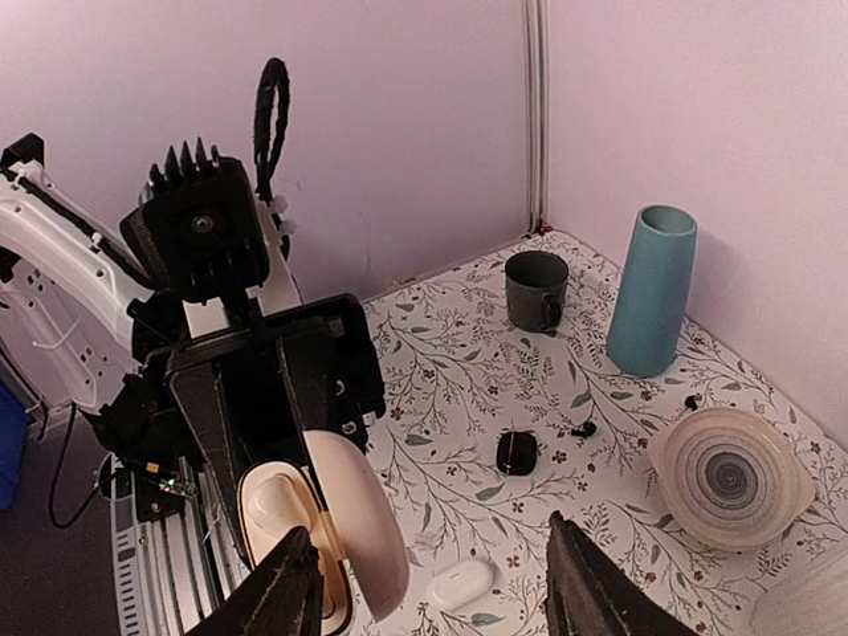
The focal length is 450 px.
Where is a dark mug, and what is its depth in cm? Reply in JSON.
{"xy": [537, 274], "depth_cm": 64.7}
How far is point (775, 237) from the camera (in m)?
0.438
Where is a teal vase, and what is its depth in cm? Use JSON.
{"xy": [649, 312], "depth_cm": 48.8}
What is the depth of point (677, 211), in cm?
45.4
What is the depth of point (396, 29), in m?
0.573
